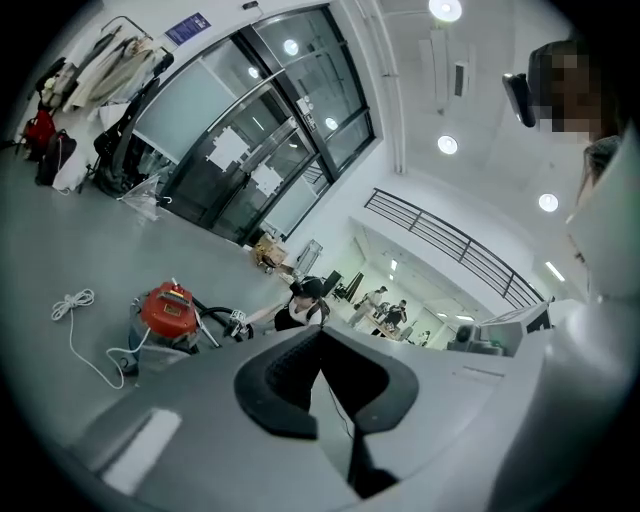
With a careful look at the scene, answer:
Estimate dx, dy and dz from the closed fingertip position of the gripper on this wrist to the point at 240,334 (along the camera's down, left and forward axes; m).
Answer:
(0.636, 0.672, 0.993)

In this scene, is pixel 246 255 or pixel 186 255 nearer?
pixel 186 255

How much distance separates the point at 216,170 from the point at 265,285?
195.9 centimetres

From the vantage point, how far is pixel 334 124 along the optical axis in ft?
9.226

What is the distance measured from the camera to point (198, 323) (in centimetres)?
52.2

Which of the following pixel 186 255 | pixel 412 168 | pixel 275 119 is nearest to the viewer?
pixel 186 255

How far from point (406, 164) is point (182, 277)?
6.163 m

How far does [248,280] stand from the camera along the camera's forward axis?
80.12 inches

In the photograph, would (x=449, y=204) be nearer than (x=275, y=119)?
No

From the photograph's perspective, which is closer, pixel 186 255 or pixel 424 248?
pixel 186 255

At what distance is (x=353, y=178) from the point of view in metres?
3.709

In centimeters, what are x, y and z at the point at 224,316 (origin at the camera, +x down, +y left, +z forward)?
(55.9, 83.2, 114.7)

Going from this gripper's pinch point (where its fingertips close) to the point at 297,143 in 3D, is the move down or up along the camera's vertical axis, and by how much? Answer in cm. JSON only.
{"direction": "up", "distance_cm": 213.8}

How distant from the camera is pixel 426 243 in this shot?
11.456ft

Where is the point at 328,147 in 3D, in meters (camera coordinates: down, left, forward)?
(-2.472, -0.219, 3.104)

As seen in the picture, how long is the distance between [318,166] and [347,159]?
1.054 meters

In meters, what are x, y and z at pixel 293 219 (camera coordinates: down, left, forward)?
(-0.825, 0.626, 3.610)

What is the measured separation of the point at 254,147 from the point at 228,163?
493 mm

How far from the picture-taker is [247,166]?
2.160m

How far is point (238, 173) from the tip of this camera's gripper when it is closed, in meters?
2.771

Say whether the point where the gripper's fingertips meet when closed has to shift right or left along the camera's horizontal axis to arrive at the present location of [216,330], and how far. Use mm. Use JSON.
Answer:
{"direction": "left", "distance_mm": 785}

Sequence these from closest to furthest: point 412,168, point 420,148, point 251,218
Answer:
point 251,218 → point 420,148 → point 412,168

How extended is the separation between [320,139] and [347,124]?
38.89 inches

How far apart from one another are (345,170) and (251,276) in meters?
3.453

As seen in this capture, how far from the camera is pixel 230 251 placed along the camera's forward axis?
7.772ft

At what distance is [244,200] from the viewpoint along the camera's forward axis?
2477mm

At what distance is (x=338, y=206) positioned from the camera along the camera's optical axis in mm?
3974
